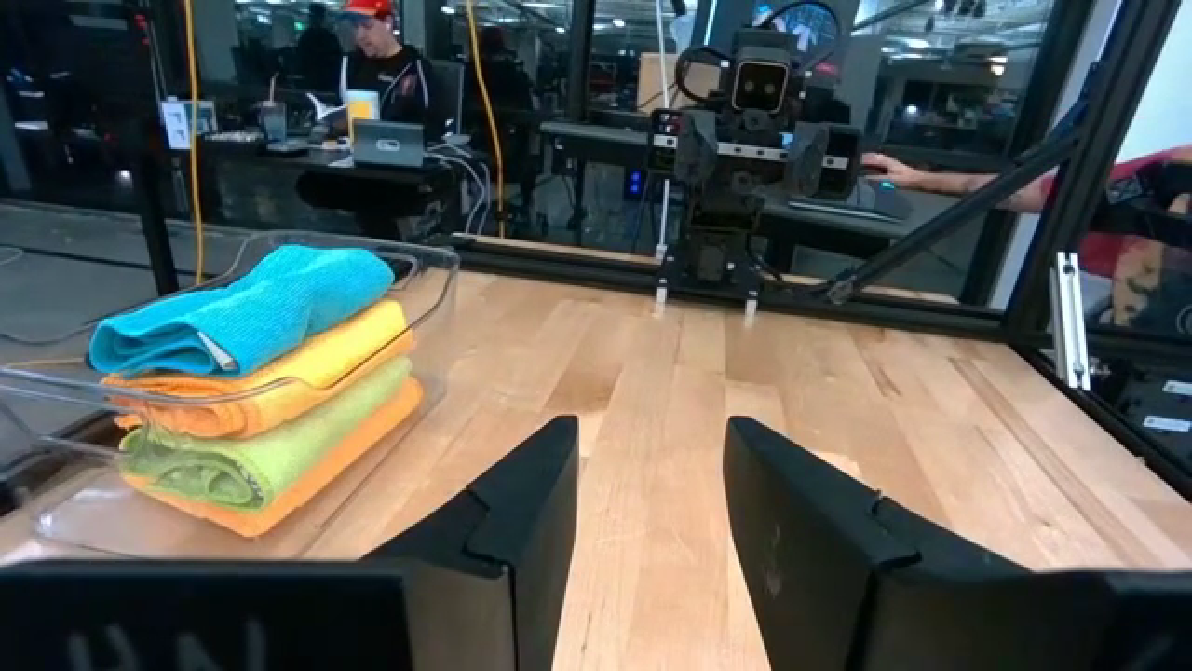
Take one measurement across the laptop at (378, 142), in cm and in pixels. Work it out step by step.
Physical size ≈ 24.5 cm
Endpoints: (354, 141), (423, 145)
Apparent size = √((423 − 354)² + (145 − 141)²) = 69 px
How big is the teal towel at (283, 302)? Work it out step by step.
Physical size ≈ 16.3 cm
Endpoints: (110, 374), (382, 262)
Apparent size = √((382 − 110)² + (374 − 262)²) = 294 px
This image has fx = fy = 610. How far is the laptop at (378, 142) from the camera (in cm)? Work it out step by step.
Distance = focal length × physical size ÷ apparent size = 610 × 24.5 ÷ 69 = 216.6 cm
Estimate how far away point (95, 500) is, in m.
0.33
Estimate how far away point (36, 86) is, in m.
2.38
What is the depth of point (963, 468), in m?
0.43
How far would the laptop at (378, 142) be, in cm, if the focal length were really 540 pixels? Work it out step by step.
Distance = focal length × physical size ÷ apparent size = 540 × 24.5 ÷ 69 = 191.7 cm
